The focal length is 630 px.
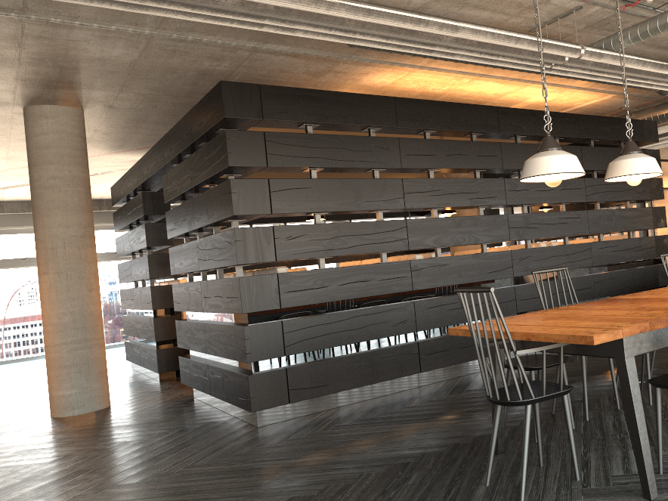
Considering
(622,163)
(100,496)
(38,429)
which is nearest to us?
(622,163)

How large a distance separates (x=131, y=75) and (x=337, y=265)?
35.5 feet

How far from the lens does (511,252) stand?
6464 mm

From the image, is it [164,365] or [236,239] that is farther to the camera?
[164,365]

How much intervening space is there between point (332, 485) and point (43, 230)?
4.90 metres

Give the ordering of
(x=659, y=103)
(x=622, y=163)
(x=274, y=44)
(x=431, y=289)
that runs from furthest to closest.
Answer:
(x=659, y=103)
(x=431, y=289)
(x=274, y=44)
(x=622, y=163)

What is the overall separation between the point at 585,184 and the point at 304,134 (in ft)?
11.0

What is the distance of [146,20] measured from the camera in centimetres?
517

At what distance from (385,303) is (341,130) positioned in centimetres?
165

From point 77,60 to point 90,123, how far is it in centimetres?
234

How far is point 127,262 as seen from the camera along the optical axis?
10.2 metres

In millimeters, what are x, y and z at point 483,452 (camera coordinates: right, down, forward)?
(867, 1215, 3711)

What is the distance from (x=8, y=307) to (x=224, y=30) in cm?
1127

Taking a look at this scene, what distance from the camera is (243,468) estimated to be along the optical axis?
435 cm

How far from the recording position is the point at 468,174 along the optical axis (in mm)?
9394

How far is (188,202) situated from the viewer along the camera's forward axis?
669 cm

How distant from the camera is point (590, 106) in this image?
321 inches

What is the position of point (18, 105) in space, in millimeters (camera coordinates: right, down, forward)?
(-2934, -1433, 7474)

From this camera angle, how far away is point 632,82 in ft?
18.4

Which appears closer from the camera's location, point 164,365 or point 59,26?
point 59,26

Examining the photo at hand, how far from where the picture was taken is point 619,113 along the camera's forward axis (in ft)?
28.3

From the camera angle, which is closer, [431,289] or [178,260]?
[431,289]

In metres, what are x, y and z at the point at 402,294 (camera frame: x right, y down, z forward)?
(0.62, 0.41, 6.00)
